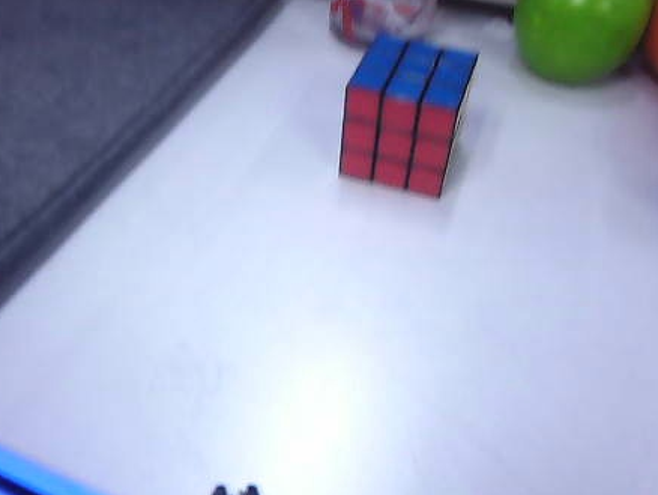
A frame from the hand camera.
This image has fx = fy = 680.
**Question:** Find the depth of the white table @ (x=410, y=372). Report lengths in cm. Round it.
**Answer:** roughly 29 centimetres

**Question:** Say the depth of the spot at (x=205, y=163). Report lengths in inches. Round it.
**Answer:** roughly 15 inches

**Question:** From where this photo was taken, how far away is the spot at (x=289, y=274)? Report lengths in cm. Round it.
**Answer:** roughly 32 centimetres

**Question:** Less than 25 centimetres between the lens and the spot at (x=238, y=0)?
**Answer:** no

